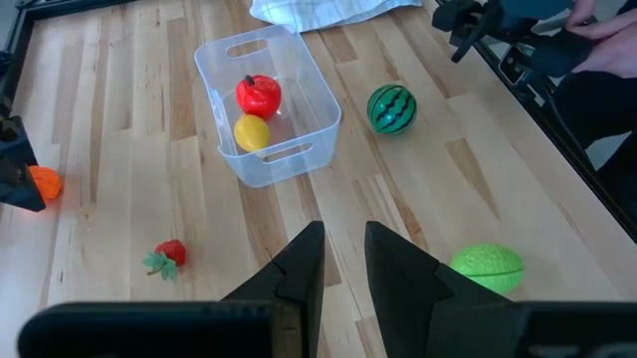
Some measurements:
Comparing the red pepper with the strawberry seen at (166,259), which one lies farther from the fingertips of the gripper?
the red pepper
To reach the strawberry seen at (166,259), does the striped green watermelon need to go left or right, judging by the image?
left
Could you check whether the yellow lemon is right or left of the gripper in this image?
left
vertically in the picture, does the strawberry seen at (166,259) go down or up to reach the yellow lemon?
up
